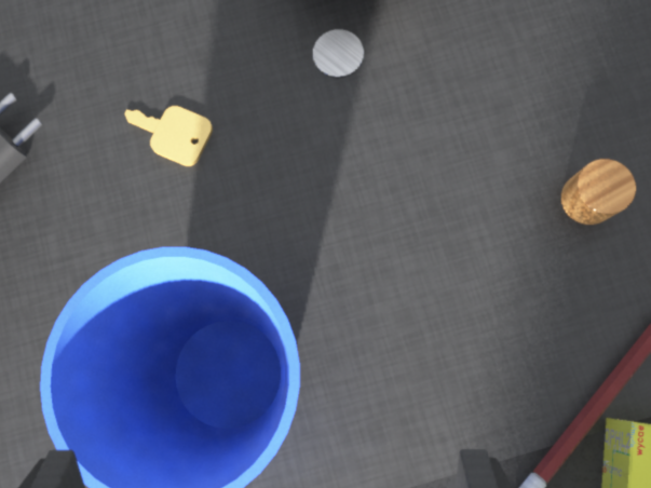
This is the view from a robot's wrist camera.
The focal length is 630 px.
Q: need the TCP aimed at the coin, camera frame up or down?
A: up
Q: Does the ray from the fingers go within 2.5 cm of the key?
A: no
Q: What distance separates the pencil from the camera? Measure in cm.
A: 26.7 cm
Q: Would a 59 cm advance of the TCP along its approach vector fall short of the coin?
A: no
Q: What is the Euclidean distance from the gripper fingertips to the cylinder? Measure in cm.
A: 21.5 cm
Q: Check: the coin lies to the left of the end effector?
A: no
